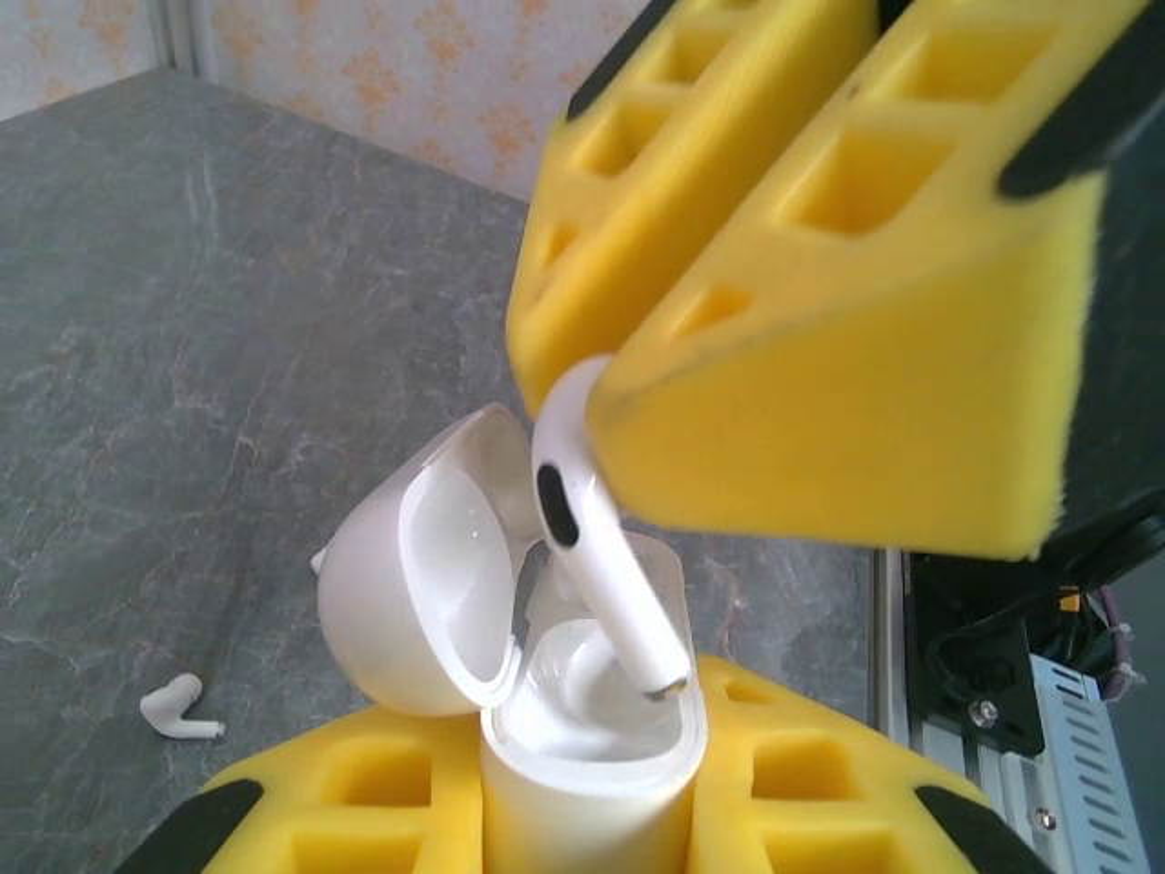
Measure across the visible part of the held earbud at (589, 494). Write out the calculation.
True size ≈ 3.0 cm
Edge pixels: (559, 380), (644, 694)
Apparent size = √((644 - 559)² + (694 - 380)²) = 325 px
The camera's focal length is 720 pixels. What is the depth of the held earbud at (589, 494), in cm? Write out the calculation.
Depth = focal length · true size / apparent size = 720 · 3.0 / 325 = 6.6 cm
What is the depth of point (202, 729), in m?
0.281
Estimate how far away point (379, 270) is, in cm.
52.7
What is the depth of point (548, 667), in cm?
6.7
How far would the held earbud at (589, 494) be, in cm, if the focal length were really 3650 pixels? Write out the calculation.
Depth = focal length · true size / apparent size = 3650 · 3.0 / 325 = 33.7 cm
